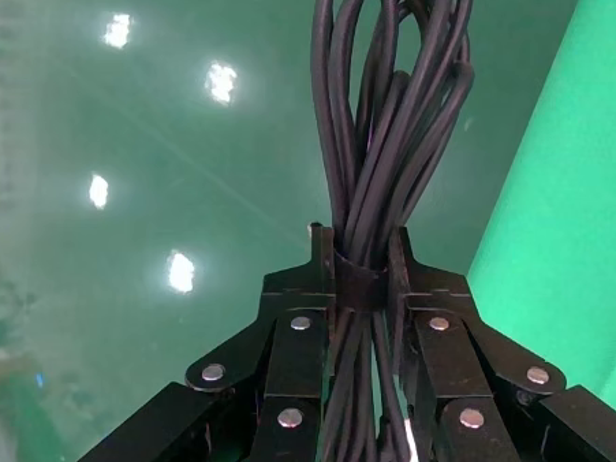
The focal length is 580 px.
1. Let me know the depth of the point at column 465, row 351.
11.0 cm.
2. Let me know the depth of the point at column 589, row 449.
9.1 cm.
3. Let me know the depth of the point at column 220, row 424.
10.0 cm.
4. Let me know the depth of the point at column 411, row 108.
14.3 cm.
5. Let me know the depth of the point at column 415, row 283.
13.8 cm.
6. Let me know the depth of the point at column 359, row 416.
15.7 cm.
